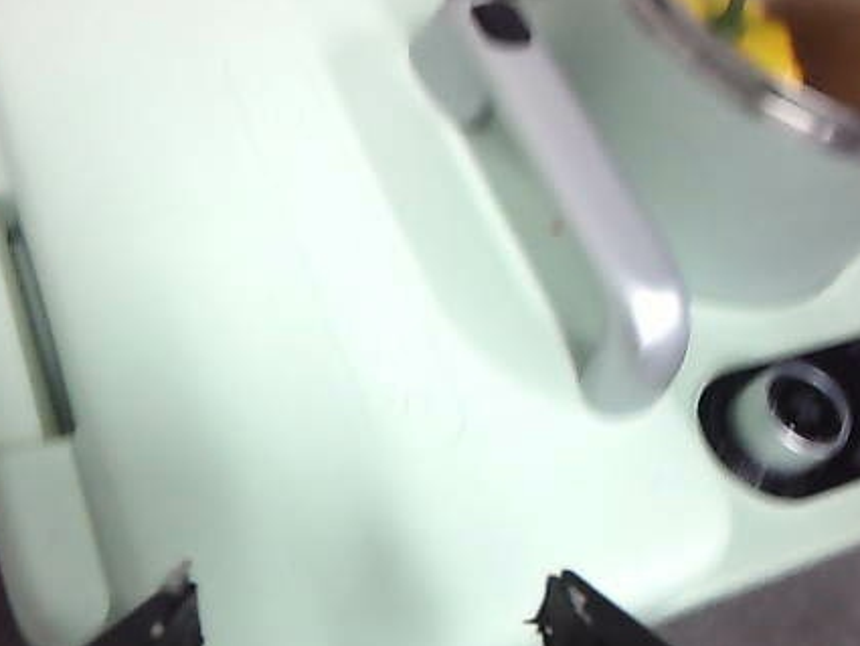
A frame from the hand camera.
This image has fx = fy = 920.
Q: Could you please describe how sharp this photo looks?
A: Blurry and soft
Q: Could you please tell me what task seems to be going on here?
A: Possibly reaching for a handle
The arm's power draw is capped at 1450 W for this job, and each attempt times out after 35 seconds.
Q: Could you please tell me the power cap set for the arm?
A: The arm's power draw is capped at 1450 W.
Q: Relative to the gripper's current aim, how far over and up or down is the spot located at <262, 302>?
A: Left: 3.1 cm / up: 0.4 cm.
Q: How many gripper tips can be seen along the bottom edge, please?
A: Two
